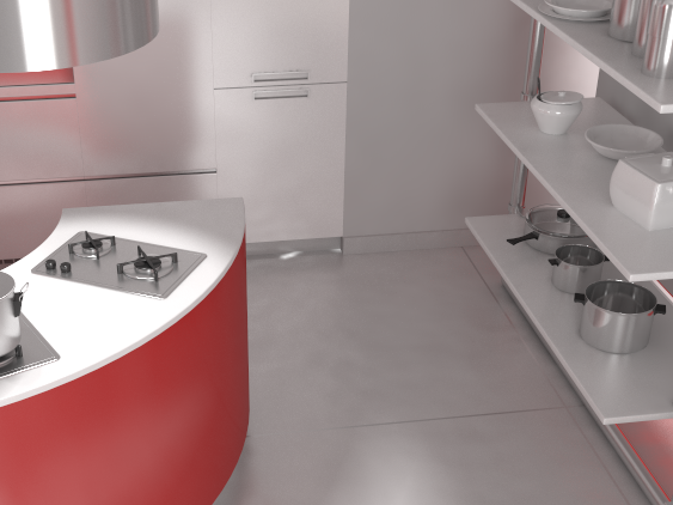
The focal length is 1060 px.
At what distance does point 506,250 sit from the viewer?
14.2ft

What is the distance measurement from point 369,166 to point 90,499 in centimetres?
255

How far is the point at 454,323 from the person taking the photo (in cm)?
463

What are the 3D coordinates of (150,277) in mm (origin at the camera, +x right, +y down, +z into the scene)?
(-548, 72, 3088)

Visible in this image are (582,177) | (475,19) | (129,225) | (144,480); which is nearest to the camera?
(144,480)

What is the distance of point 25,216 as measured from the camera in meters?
4.78

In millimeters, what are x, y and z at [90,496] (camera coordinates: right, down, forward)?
(-674, 666, 2847)

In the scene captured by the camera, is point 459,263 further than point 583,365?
Yes

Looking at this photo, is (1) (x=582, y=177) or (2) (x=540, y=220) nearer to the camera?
(1) (x=582, y=177)

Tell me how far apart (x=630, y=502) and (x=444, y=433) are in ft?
2.28

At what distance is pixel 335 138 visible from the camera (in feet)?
16.1

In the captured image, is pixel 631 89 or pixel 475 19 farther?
pixel 475 19

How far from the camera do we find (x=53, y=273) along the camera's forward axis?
311 centimetres

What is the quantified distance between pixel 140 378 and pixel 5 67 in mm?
937

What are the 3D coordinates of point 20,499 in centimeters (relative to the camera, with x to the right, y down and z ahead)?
(-82, 64, 270)

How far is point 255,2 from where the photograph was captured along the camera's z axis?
4.55m

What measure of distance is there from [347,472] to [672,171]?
57.9 inches

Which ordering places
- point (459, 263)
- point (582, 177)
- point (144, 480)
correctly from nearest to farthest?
point (144, 480)
point (582, 177)
point (459, 263)

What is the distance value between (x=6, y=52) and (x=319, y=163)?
271 cm

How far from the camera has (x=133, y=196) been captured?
191 inches

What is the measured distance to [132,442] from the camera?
2.90 metres

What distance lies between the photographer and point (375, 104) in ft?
16.0

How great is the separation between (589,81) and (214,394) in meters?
2.66
